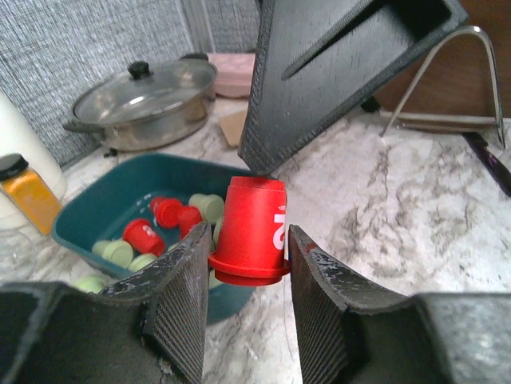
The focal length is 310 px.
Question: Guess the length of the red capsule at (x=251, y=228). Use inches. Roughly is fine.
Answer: 2 in

